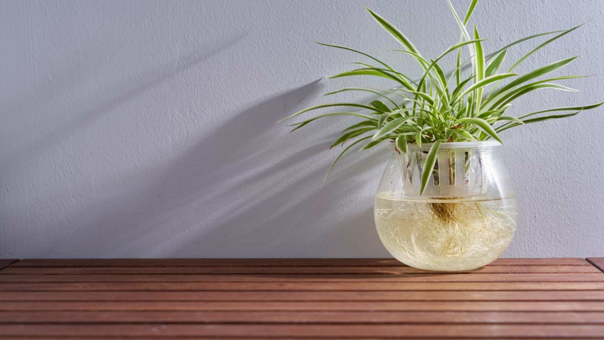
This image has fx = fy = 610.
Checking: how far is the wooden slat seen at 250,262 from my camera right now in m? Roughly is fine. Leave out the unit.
0.69
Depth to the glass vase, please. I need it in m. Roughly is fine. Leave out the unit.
0.60
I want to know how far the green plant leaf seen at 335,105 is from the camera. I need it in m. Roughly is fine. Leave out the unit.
0.63
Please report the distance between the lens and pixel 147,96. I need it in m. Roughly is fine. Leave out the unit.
0.70
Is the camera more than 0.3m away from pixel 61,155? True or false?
true
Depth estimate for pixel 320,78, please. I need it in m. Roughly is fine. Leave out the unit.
0.69
